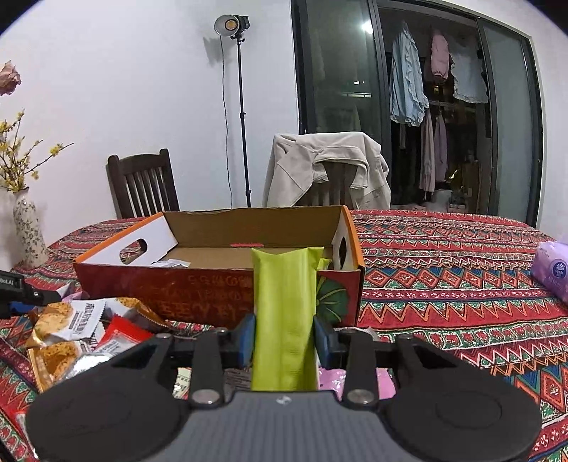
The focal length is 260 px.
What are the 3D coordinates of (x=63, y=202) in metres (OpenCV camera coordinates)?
(-0.700, -0.170, 0.604)

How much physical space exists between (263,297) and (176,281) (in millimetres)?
117

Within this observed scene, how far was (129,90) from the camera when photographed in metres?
0.814

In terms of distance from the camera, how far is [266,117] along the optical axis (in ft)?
5.528

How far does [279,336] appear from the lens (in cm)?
12.3

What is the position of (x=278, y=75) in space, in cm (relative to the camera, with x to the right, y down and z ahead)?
(-4.5, -130.1, 158.3)

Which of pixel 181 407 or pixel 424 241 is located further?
pixel 424 241

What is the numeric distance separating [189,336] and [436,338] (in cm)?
23.5

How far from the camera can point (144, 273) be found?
0.224m

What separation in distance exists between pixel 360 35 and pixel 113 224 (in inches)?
84.20

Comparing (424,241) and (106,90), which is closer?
(424,241)

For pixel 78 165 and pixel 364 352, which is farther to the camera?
pixel 78 165

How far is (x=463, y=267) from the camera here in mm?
325

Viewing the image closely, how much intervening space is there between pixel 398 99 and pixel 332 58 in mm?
847

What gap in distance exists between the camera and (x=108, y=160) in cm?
76.8

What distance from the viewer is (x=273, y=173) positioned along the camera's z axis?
1175 millimetres

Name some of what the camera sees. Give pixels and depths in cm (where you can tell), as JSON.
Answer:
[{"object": "green snack pouch", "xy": [286, 312], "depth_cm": 13.3}, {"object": "studio lamp", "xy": [231, 25]}]

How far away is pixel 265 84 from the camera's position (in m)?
1.592
